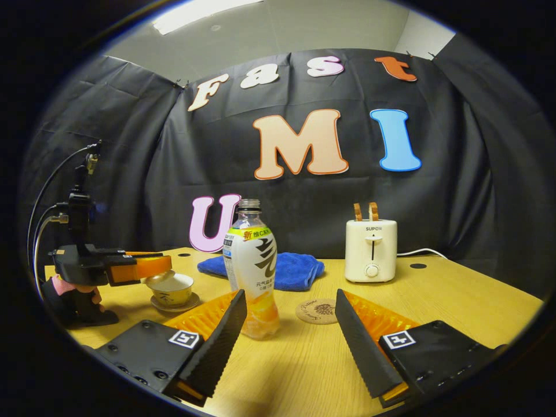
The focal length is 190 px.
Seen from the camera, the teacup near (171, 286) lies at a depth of 0.25 m.
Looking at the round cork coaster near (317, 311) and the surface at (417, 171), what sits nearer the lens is the round cork coaster near (317, 311).
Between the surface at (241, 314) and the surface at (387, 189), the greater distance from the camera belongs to the surface at (387, 189).
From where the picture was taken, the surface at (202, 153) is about 0.93 m away.
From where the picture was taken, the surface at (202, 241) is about 0.86 m away.
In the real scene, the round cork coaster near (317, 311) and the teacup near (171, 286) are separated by 0.25 m, point to point.
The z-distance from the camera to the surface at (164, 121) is 1.03 m.
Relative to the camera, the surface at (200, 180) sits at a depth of 0.92 m.
